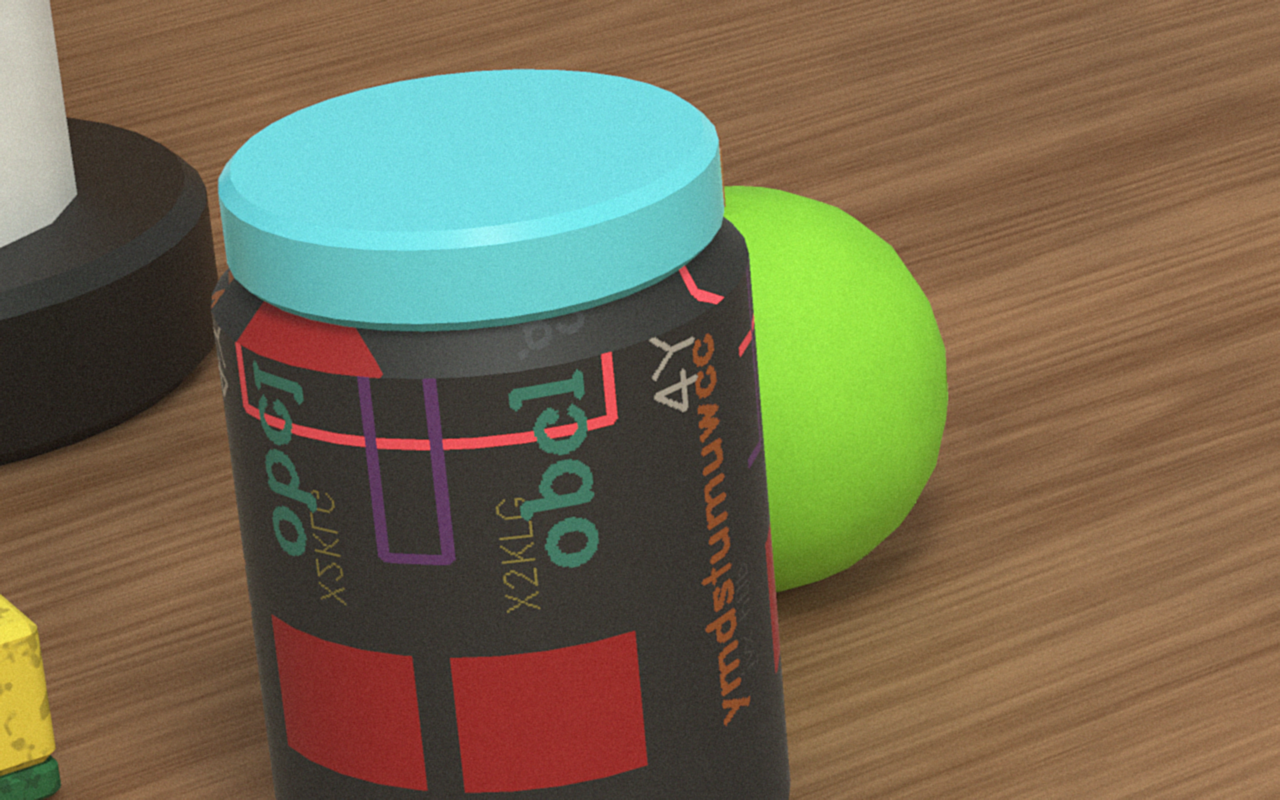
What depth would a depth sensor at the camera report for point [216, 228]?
Around 93.4 centimeters.
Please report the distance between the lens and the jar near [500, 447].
Around 59.5 centimeters.
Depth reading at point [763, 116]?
Around 97.3 centimeters.
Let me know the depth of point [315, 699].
Around 62.4 centimeters.
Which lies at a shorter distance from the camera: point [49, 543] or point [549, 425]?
Point [549, 425].
